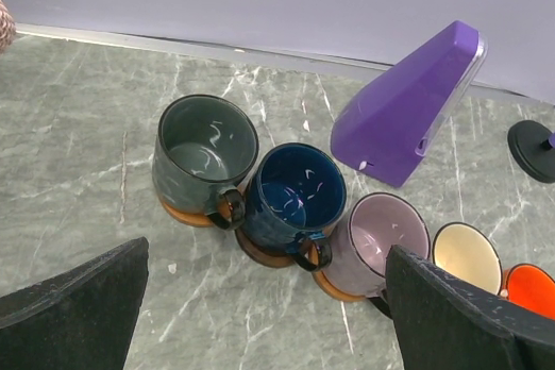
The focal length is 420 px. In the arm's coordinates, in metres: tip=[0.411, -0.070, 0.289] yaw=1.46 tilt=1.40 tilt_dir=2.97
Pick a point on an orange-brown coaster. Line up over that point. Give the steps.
Orange-brown coaster: at (180, 217)
Spot straight below the gripper: (169, 358)
Error right in the image ~ -0.010 m (as if seen from straight overhead; perspective puts the point's pixel right of the landing spot)
Error up in the image ~ 0.134 m
Image right, in the arm's axes = (cos(yaw), sin(yaw)) = (cos(1.46), sin(1.46)) = (0.111, 0.994)
Image up, in the arm's axes = (-sin(yaw), cos(yaw)) = (-0.994, 0.111)
Move = error right * image right + error up * image up = -0.010 * (0.111, 0.994) + 0.134 * (-0.994, 0.111) = (-0.134, 0.005) m
Target = tip + move = (0.411, -0.070) + (-0.134, 0.005) = (0.277, -0.065) m
Distance to move = sqrt((-0.134)**2 + 0.005**2) = 0.134 m
Lined up already (within 0.02 m)? 0.134 >= 0.02, so no
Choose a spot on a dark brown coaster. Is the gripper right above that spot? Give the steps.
Dark brown coaster: at (254, 253)
Spot straight below the gripper: (169, 358)
Error right in the image ~ 0.071 m
Error up in the image ~ 0.107 m
Image right, in the arm's axes = (cos(yaw), sin(yaw)) = (cos(1.46), sin(1.46)) = (0.111, 0.994)
Image up, in the arm's axes = (-sin(yaw), cos(yaw)) = (-0.994, 0.111)
Move = error right * image right + error up * image up = 0.071 * (0.111, 0.994) + 0.107 * (-0.994, 0.111) = (-0.098, 0.082) m
Target = tip + move = (0.411, -0.070) + (-0.098, 0.082) = (0.313, 0.012) m
Distance to move = sqrt((-0.098)**2 + 0.082**2) = 0.128 m
Lined up (within 0.02 m)? 0.128 >= 0.02, so no
